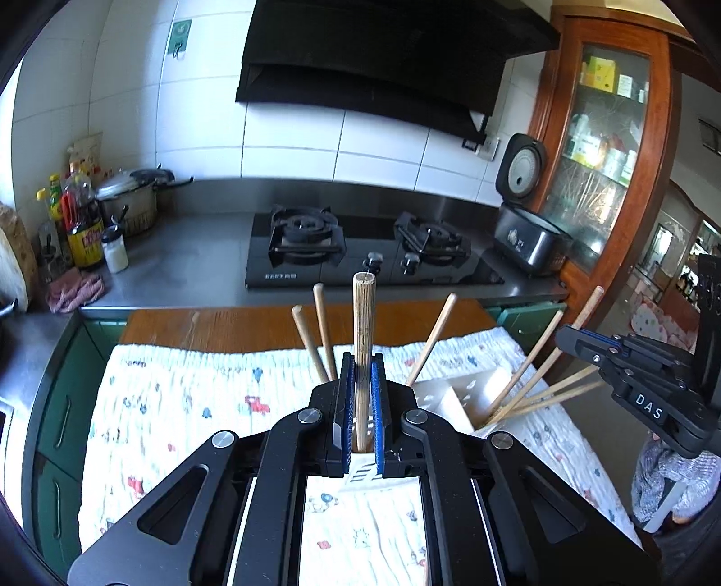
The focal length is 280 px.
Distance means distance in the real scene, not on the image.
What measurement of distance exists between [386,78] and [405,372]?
2.716ft

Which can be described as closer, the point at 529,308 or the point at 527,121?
the point at 529,308

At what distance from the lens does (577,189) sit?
862mm

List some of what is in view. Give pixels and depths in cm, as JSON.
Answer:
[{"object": "white slotted utensil holder", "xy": [455, 396], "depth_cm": 26.1}, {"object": "pale bamboo chopstick", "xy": [364, 343], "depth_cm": 11.3}, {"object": "printed cloth", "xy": [180, 405], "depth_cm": 30.0}]

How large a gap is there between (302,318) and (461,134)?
39.85 inches

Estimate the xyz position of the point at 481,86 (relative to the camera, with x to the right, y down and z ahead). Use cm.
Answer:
(42.7, -74.6, 73.9)

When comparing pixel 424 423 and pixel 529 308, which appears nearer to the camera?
pixel 424 423

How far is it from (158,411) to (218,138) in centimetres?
82.7

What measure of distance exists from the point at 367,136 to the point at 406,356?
77.4 cm

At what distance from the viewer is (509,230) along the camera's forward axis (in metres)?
0.916

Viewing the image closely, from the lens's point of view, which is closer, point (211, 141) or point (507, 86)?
point (211, 141)

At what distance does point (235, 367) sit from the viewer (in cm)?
37.9

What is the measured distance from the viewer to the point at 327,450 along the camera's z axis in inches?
2.64

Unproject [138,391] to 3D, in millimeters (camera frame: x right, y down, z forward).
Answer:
(-333, 147, 289)

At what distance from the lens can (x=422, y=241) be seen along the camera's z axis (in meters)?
0.836

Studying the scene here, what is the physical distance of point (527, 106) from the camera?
2.948 feet

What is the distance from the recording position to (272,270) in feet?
2.044

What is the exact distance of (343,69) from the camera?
2.061ft
